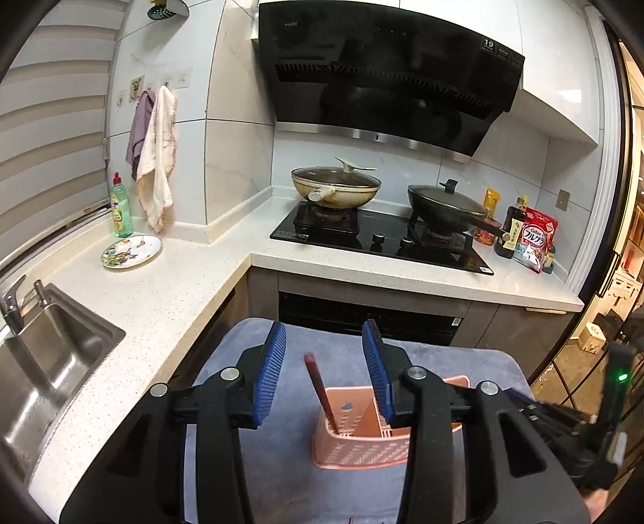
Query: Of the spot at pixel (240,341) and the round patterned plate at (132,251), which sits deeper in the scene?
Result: the round patterned plate at (132,251)
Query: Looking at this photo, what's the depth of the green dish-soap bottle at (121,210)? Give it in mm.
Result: 612 mm
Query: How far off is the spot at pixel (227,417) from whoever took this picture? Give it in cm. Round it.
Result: 6 cm
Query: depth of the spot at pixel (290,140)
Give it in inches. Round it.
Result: 42 in
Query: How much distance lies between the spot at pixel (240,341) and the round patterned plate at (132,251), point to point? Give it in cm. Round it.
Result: 45 cm
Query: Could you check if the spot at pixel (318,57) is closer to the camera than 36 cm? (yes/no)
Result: no
